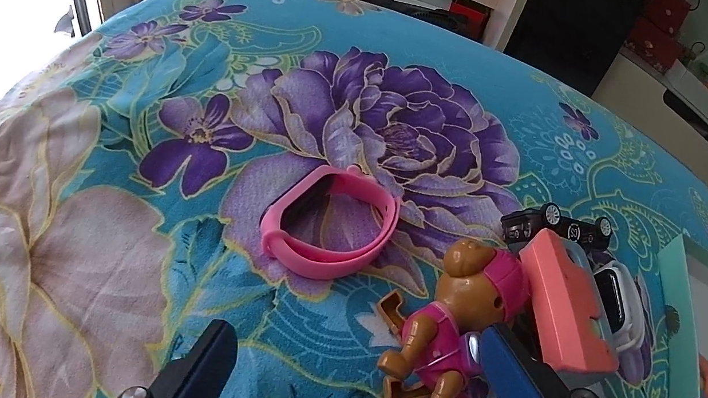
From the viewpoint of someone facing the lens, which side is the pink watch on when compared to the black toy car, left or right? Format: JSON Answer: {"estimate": "right"}
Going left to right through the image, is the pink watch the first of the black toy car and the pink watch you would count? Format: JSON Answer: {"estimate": "yes"}
